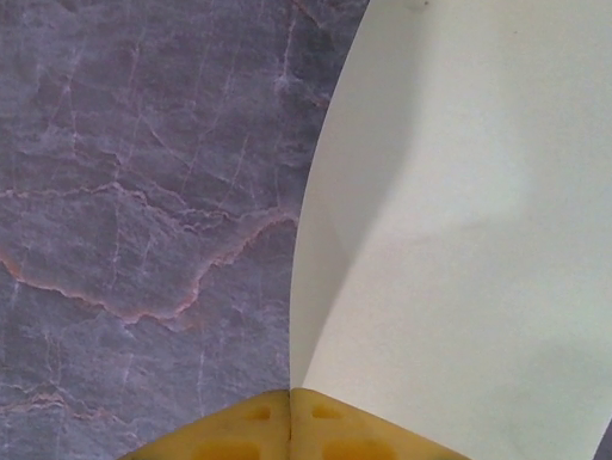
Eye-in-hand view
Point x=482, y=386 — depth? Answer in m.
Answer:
0.121 metres
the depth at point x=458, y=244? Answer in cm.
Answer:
12.5 centimetres
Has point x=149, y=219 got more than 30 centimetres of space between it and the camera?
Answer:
No
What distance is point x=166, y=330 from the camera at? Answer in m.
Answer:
0.138 metres
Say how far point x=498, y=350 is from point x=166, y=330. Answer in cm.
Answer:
9.3 centimetres
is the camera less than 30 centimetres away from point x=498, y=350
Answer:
Yes
